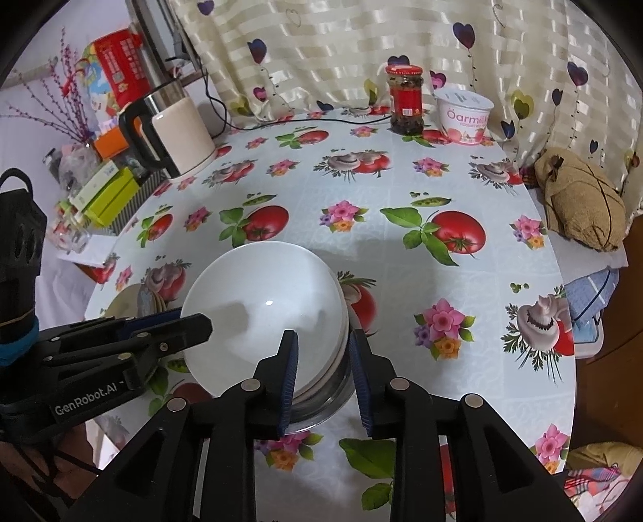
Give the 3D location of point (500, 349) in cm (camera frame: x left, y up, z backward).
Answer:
(-16.0, -6.8, -17.1)

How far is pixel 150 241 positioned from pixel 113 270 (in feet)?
0.366

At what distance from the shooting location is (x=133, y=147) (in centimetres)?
33.8

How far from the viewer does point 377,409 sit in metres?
0.070

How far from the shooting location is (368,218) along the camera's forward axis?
11.31 inches

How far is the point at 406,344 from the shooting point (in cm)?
19.8

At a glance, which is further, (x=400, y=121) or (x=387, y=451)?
(x=400, y=121)

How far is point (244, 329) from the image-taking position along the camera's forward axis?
0.583ft

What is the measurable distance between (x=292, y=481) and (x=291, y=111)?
70.0 cm

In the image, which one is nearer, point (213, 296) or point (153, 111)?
point (213, 296)

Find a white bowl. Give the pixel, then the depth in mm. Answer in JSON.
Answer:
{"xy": [261, 304], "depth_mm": 183}

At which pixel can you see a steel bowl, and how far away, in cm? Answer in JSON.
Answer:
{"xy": [321, 409], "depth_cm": 14.8}

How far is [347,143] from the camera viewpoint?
0.405 m

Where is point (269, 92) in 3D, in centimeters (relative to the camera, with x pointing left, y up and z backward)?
(12.6, 44.0, -47.5)

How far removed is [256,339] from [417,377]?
133 mm

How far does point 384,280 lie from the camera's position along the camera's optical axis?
23.7cm

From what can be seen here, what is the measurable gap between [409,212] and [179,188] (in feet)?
1.576

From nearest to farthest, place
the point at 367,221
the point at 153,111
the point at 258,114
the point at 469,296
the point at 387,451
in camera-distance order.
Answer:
1. the point at 387,451
2. the point at 469,296
3. the point at 367,221
4. the point at 153,111
5. the point at 258,114

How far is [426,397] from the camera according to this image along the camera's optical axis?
0.069 metres
